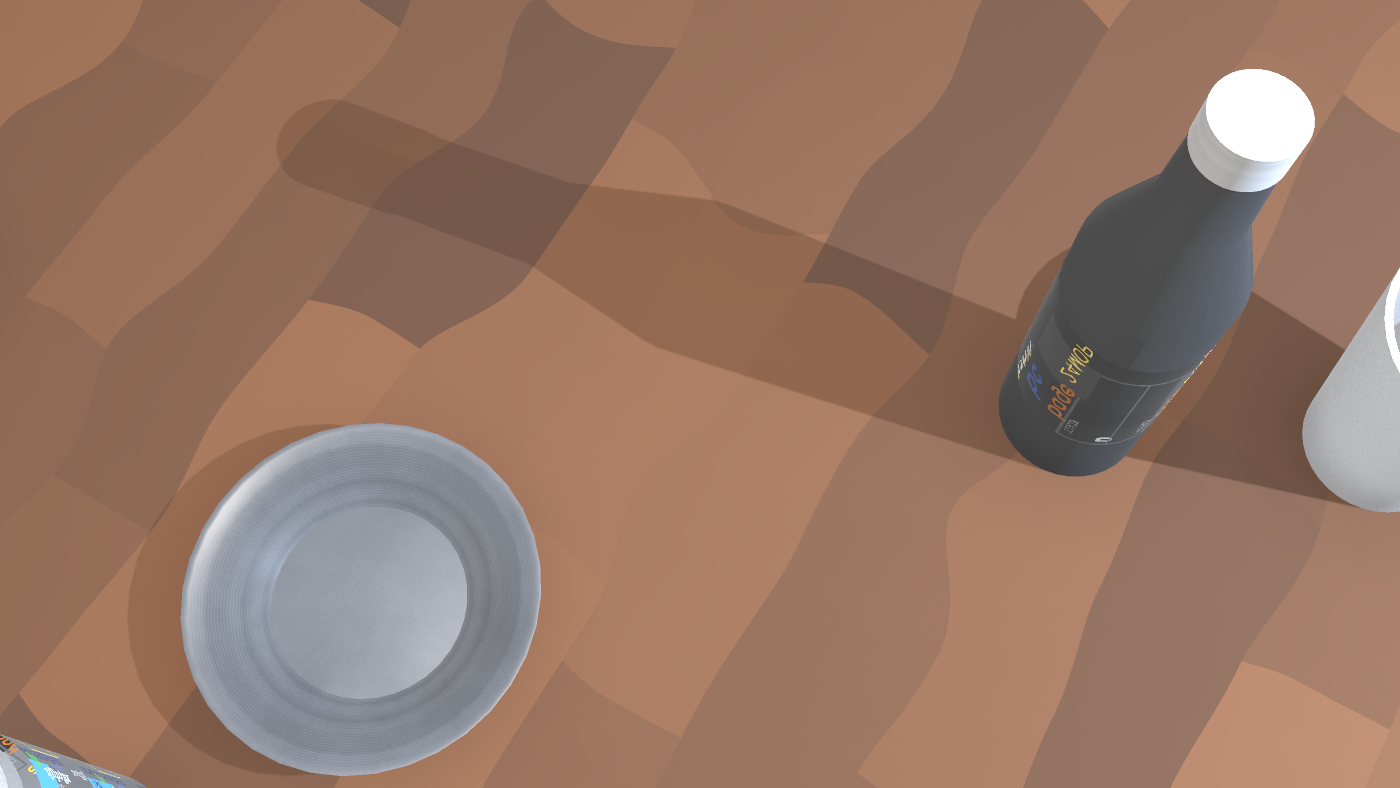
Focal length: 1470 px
- Depth-wise, the plate at (x=360, y=599) or the bottle at (x=1152, y=282): which comes first?
- The bottle, I think.
- ok so the surface at (x=109, y=84) and the surface at (x=1139, y=680), which one is further away from the camera in this shot
- The surface at (x=109, y=84), I'd say.
- Let me know the depth of the surface at (x=1057, y=311).
- 521 millimetres from the camera.
- What is the distance between the camera and the surface at (x=288, y=600)?
- Around 591 millimetres.
